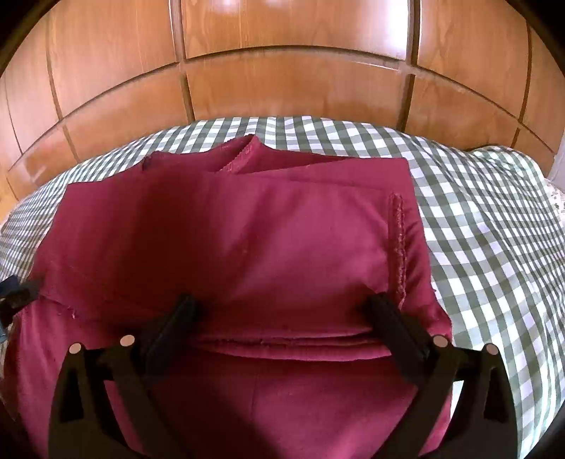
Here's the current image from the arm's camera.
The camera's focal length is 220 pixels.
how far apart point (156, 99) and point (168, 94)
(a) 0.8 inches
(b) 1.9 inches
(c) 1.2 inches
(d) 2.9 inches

c

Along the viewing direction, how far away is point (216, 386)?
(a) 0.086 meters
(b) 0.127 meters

a

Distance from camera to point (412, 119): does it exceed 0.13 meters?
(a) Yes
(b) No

a

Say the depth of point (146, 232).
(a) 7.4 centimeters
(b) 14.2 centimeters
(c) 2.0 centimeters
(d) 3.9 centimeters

b

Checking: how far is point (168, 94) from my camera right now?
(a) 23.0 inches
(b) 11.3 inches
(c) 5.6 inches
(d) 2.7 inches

b

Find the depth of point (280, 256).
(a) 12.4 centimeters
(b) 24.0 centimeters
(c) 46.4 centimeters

a

